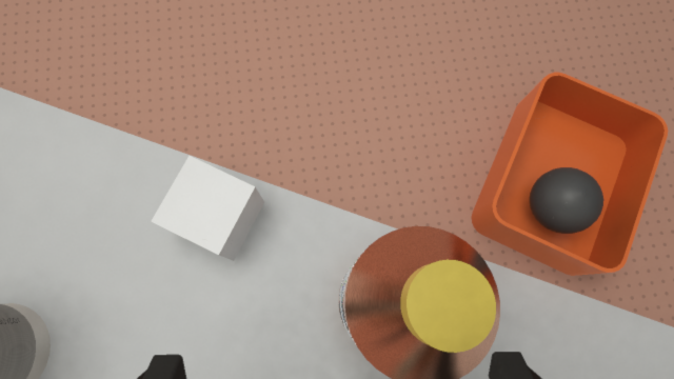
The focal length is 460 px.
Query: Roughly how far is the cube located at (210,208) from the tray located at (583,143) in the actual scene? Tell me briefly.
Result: Around 10.3 inches.
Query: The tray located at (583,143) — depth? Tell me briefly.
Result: Roughly 12.9 inches.
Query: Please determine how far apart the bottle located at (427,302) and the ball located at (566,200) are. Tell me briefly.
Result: ~6.6 inches
